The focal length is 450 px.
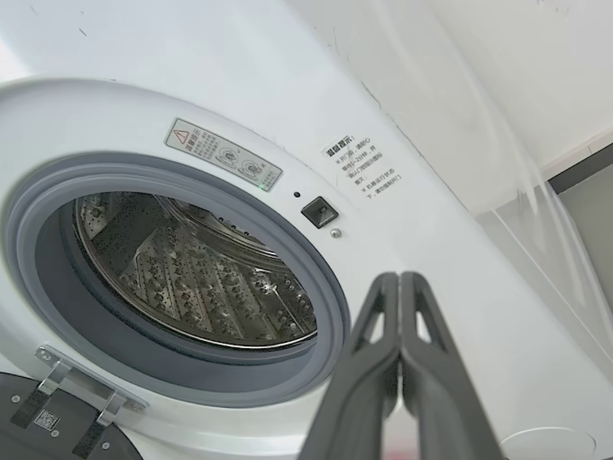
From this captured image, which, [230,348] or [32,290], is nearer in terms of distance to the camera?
[32,290]

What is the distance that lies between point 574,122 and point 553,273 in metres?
0.538

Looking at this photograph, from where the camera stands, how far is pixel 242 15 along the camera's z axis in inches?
10.67

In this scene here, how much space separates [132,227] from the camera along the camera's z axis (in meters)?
0.703

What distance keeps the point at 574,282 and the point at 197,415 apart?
51.2 centimetres

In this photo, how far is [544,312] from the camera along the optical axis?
0.344 m

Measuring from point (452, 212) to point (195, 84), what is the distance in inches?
7.43

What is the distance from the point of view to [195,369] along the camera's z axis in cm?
60.1

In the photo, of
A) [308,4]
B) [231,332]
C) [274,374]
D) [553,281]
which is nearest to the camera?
[308,4]

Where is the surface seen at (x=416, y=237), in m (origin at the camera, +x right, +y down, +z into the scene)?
(0.082, 0.005, 0.329)

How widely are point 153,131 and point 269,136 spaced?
0.098 m

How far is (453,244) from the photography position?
32.5cm

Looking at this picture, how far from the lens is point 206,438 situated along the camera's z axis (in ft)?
2.038

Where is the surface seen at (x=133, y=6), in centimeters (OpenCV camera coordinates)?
(-9.8, -12.9, 28.6)

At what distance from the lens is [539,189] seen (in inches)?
25.48

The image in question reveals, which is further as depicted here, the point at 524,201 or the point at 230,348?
the point at 230,348

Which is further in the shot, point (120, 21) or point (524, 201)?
point (524, 201)

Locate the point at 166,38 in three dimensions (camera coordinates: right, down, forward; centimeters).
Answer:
(-8.2, -11.4, 29.2)

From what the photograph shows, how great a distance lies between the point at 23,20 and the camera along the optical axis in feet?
1.019

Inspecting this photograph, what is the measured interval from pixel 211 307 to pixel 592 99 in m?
0.782

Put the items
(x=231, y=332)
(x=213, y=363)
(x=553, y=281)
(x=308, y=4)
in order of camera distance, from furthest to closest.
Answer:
(x=231, y=332) > (x=213, y=363) > (x=553, y=281) > (x=308, y=4)

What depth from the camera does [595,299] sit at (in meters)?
0.546

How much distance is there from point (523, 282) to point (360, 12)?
0.251 meters
